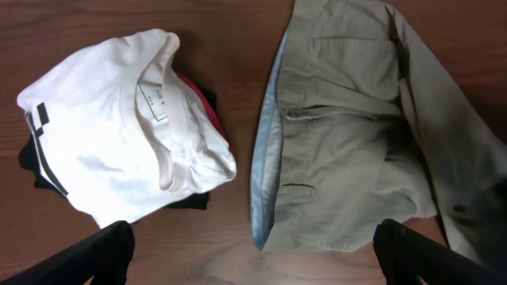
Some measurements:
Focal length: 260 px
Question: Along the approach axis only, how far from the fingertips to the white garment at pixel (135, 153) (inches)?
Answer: 7 inches

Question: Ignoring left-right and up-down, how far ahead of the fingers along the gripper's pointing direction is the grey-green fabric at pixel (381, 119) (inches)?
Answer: 12 inches

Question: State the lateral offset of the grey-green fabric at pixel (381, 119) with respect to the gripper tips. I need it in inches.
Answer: right 8 inches

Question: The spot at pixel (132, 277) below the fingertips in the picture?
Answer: yes

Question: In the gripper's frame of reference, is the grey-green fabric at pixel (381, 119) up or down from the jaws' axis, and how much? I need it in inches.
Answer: down 3 inches

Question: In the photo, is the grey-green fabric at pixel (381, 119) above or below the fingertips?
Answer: above

